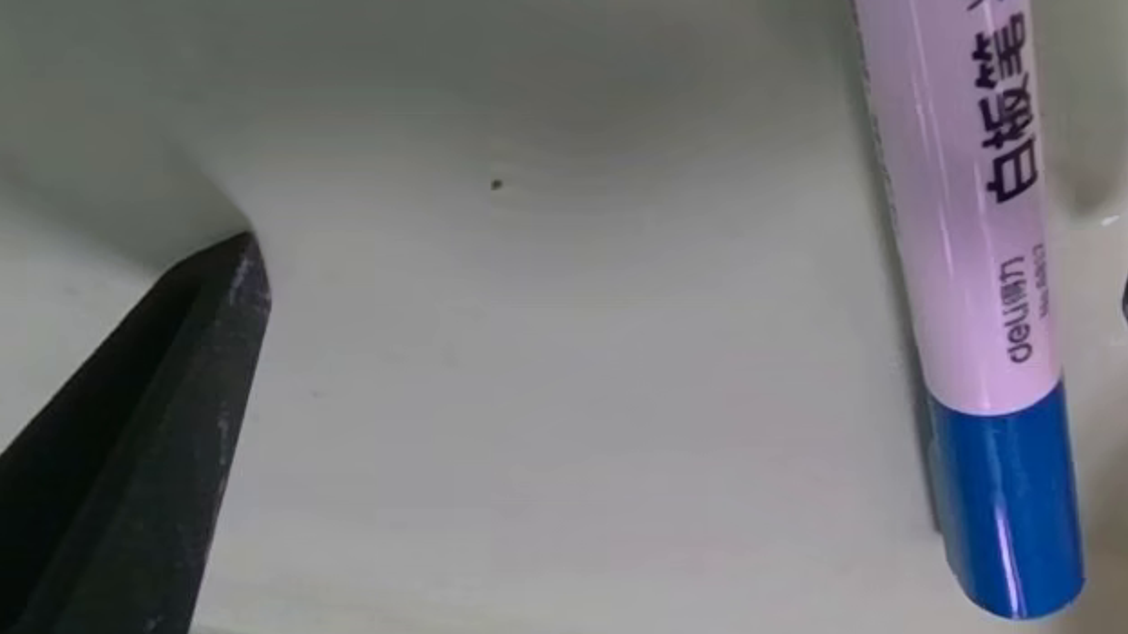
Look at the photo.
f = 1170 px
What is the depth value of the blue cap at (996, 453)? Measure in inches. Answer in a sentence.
The blue cap at (996, 453) is at a depth of 5.3 in.

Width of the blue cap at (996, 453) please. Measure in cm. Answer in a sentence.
The real width of the blue cap at (996, 453) is roughly 1.6 cm.

